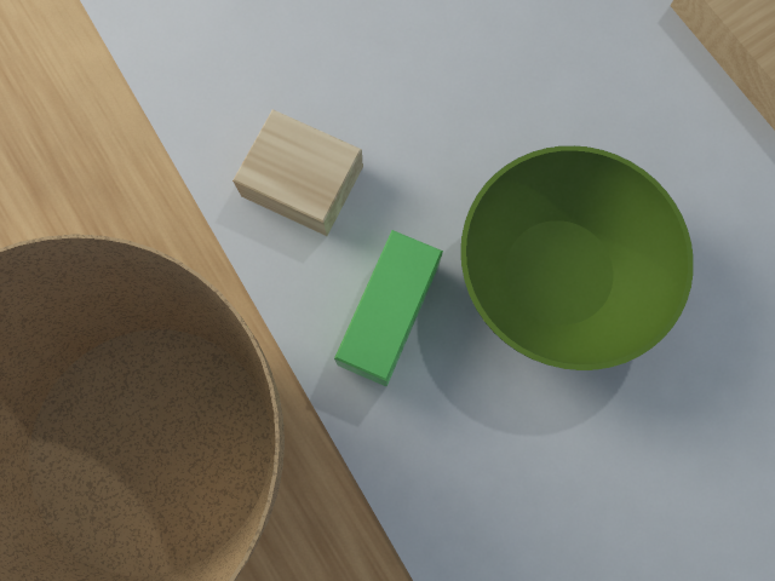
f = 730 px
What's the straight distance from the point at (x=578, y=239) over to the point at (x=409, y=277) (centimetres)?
7.3 centimetres
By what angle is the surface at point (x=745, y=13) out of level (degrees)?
0 degrees
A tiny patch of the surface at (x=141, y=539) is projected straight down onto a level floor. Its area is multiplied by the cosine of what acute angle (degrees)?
0 degrees
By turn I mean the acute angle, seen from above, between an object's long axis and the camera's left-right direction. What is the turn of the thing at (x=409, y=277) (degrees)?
67 degrees
